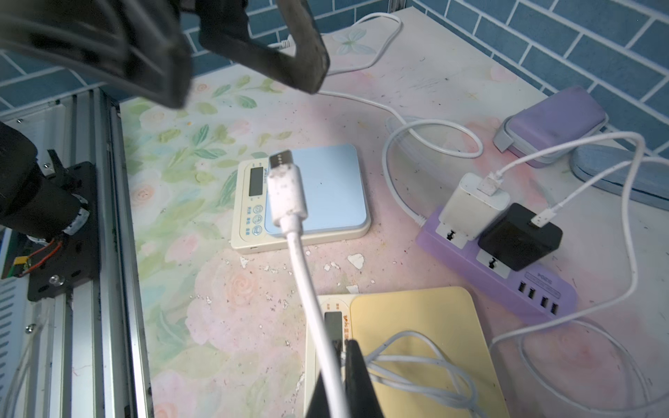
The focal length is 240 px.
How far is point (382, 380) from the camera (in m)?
0.198
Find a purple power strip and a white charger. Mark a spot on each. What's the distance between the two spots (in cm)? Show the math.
Purple power strip: pixel (533, 292), depth ≈ 24.5 cm
White charger: pixel (472, 209), depth ≈ 24.3 cm
Gap across the image ≈ 10.3 cm
Depth gap = 24.5 − 24.3 = 0.2 cm
Straight-line distance = √(gap across the image² + depth gap²) = √(10.3² + 0.2²) = 10.3 cm
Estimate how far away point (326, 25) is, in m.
0.587
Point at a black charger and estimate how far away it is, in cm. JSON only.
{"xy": [512, 240], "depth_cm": 23.4}
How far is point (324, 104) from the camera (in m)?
0.437
